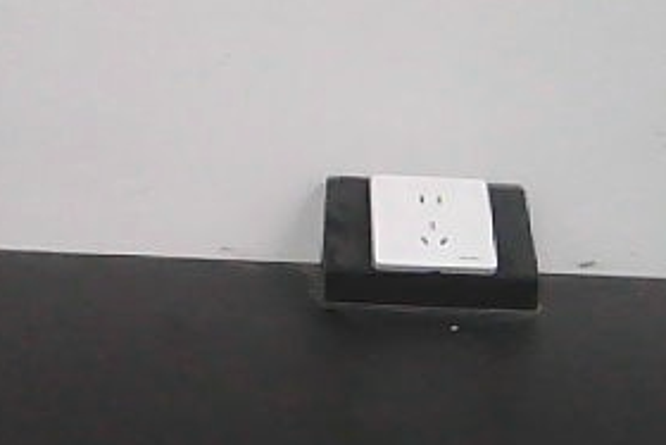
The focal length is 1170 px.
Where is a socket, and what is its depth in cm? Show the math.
Position in the image: (434, 234)
Edge pixels: (372, 224), (491, 224)
Size in the image = 491 − 372 = 119 px
Actual size ≈ 8.4 cm
Distance = focal length × actual size / size in the image = 1170 × 8.4 / 119 = 82.6 cm
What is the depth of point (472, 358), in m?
0.713
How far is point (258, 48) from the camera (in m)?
0.827
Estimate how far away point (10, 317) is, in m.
0.730
